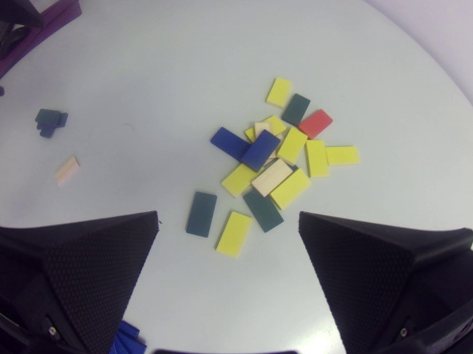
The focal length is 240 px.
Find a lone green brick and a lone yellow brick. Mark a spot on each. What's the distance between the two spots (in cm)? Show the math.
Lone green brick: at (201, 213), depth ≈ 22.3 cm
Lone yellow brick: at (234, 233), depth ≈ 21.3 cm
Gap in the image plane ≈ 3.6 cm
Depth gap = 22.3 - 21.3 = 1.0 cm
Distance = √(gap in the image plane² + depth gap²) = √(3.6² + 1.0²) = 3.7 cm
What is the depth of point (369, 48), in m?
0.32
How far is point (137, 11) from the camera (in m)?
0.38
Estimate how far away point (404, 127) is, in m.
0.26
